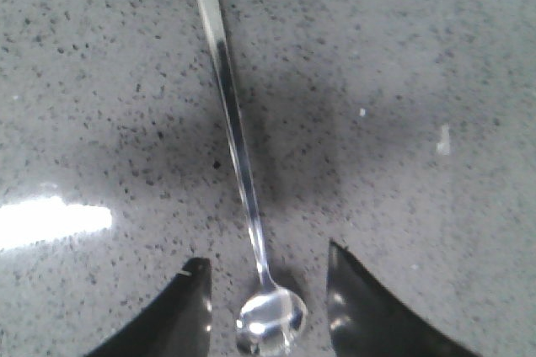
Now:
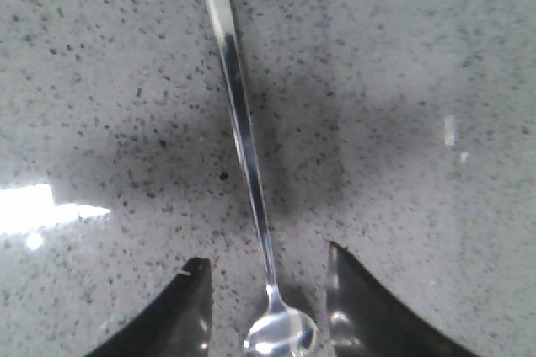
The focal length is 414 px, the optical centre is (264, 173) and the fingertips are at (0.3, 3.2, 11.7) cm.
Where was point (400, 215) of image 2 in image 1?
[382, 202]
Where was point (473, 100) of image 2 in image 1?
[446, 95]
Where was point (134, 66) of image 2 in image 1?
[133, 63]
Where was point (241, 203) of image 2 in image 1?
[232, 190]
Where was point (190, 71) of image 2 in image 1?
[184, 69]
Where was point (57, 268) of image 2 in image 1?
[64, 250]
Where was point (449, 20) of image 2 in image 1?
[421, 20]
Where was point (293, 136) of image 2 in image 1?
[280, 128]
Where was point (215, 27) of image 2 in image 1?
[206, 27]
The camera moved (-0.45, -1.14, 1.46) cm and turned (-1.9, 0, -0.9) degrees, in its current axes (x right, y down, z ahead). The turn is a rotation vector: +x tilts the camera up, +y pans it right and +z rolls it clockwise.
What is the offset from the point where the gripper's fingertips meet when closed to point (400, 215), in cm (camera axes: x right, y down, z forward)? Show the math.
Match in image 1: (382, 202)
Lens distortion: small
With the camera's turn undone = (382, 202) rotated by (1.9, 0, 0.9) degrees = (381, 190)
Parallax in y = 190 - 215 = -25 px
Pixels from centre = 190 - 173 = 17 px
Depth = (focal length * move down - pixels from centre * move ahead) / parallax = (414 * (-1.14) - 17 * 1.46) / (-25) = (-471.96 - 24.82) / (-25) = -496.78 / (-25) = 19.9 cm
Right of the camera = (x - centre x) * depth / focal length = (400 - 264) * 19.9 / 414 = 6.5 cm
Down from the camera = (y - centre y) * depth / focal length = (215 - 173) * 19.9 / 414 = 2.0 cm
Offset = (right, down, depth) - fingertips = (6.5, 2.0, 19.9) - (0.3, 3.2, 11.7) = (6.2, -1.2, 8.2) cm
Is that point where the fingertips would close? no
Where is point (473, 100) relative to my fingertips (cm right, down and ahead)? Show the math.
Match in image 1: (446, 95)
Lens distortion: small
With the camera's turn undone = (446, 95) rotated by (1.9, 0, 0.9) degrees = (449, 84)
Parallax in x = 449 - 473 = -24 px
Pixels from centre = 449 - 264 = 185 px
Depth = (focal length * move right - pixels from centre * move ahead) / parallax = (414 * (-0.45) - 185 * 1.46) / (-24) = (-186.3 - 270.1) / (-24) = -456.4 / (-24) = 19.0 cm
Right of the camera = (x - centre x) * depth / focal length = (473 - 264) * 19.0 / 414 = 9.6 cm
Down from the camera = (y - centre y) * depth / focal length = (100 - 173) * 19.0 / 414 = -3.4 cm
Offset = (right, down, depth) - fingertips = (9.6, -3.4, 19.0) - (0.3, 3.2, 11.7) = (9.3, -6.6, 7.3) cm
Is that point where the fingertips would close? no
